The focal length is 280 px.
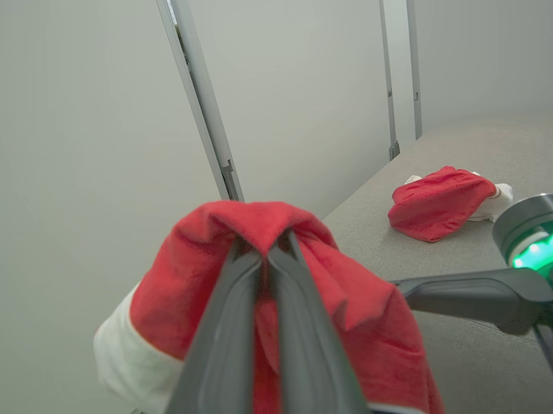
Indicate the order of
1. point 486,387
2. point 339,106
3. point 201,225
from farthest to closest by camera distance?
point 339,106, point 486,387, point 201,225

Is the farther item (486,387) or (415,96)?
(415,96)

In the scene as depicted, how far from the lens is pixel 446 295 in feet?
0.37

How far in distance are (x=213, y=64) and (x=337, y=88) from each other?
59.2cm

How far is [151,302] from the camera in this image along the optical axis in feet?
0.34

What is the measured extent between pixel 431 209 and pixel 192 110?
550 mm

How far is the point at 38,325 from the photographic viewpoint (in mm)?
486

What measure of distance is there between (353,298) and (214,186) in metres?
0.68

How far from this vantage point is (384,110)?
4.790 ft

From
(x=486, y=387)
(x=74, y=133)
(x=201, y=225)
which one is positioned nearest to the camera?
(x=201, y=225)

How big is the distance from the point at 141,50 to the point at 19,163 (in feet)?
1.03

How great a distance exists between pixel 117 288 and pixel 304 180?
67.4cm

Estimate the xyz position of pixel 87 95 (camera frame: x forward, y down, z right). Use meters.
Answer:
(0.499, -0.208, -0.352)

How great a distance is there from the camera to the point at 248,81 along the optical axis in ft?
2.53

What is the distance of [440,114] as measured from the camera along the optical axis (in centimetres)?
132.3

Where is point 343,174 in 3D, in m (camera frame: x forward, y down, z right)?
(1.224, -0.144, 0.293)

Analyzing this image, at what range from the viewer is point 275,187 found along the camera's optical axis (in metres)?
0.91

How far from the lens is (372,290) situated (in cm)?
9.4

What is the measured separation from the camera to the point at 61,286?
0.51 metres

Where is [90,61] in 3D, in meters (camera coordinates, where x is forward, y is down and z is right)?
(0.494, -0.272, -0.346)

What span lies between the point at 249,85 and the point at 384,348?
31.16 inches

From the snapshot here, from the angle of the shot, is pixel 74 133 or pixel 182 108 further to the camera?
pixel 182 108

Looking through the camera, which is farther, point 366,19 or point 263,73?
point 366,19
